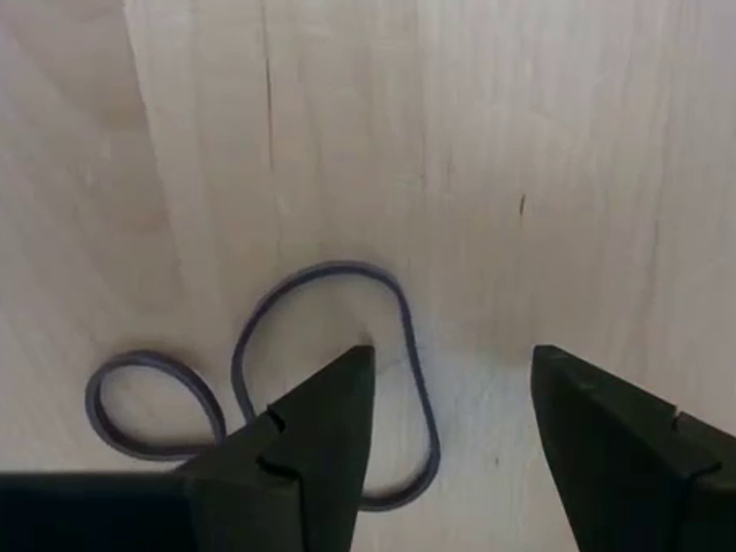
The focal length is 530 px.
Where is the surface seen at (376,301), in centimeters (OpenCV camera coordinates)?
(0.2, 0.5, 10.5)

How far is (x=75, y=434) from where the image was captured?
114 mm

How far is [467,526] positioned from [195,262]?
8.7cm

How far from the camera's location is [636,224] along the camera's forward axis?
0.331ft

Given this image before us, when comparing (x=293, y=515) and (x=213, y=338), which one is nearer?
(x=293, y=515)

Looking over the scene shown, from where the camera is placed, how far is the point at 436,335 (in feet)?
0.353

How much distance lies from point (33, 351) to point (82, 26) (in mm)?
62

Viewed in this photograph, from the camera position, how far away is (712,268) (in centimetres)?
10.4

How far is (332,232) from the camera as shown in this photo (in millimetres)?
101

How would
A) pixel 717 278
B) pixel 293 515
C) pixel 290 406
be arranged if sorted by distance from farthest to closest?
1. pixel 717 278
2. pixel 290 406
3. pixel 293 515

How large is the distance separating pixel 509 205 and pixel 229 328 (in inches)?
2.35

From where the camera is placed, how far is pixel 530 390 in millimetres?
113

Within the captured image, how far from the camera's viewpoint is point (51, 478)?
1.47 inches

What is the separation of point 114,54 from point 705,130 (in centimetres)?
10.6

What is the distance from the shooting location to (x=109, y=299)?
10.4 centimetres

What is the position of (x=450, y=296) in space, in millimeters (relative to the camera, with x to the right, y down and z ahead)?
(17, 4, 105)

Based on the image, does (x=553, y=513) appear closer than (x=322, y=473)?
No
